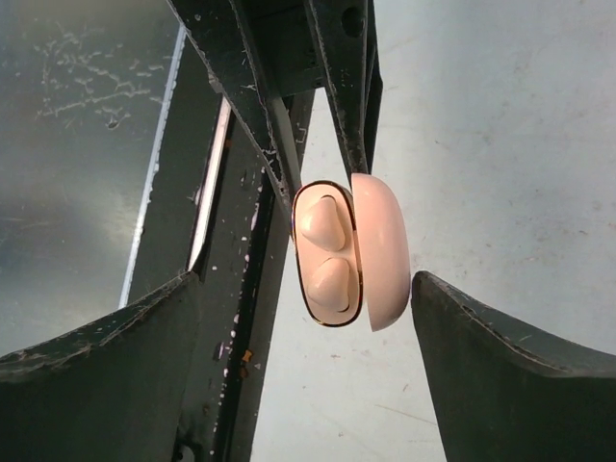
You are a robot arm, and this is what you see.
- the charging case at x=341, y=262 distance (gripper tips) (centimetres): 1.6
